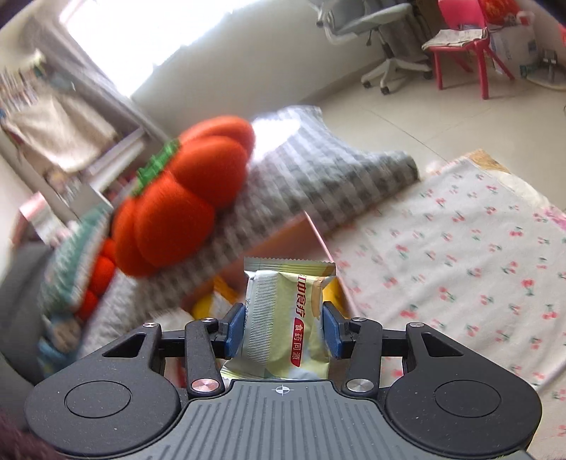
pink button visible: No
distance from the point at x=128, y=42 to the pale green snack packet at x=283, y=318 (m): 2.353
